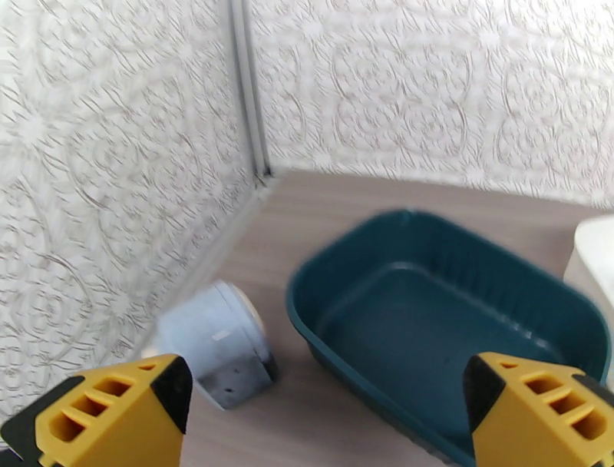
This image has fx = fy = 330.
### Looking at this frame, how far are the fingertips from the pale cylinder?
4.3 inches

